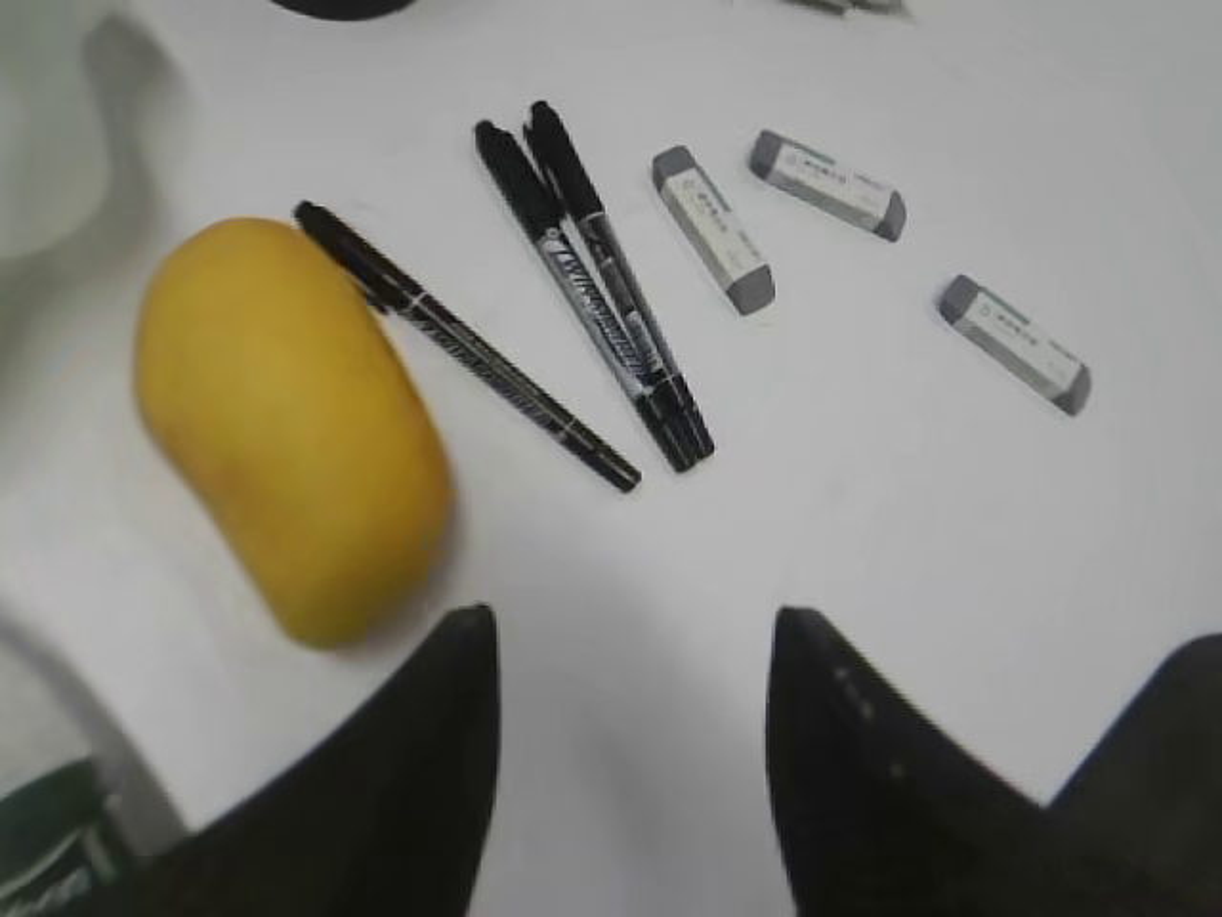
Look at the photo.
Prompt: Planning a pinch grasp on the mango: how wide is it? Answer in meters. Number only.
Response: 0.062

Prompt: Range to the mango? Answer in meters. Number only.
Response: 0.226

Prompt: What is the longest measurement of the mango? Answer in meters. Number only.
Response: 0.110

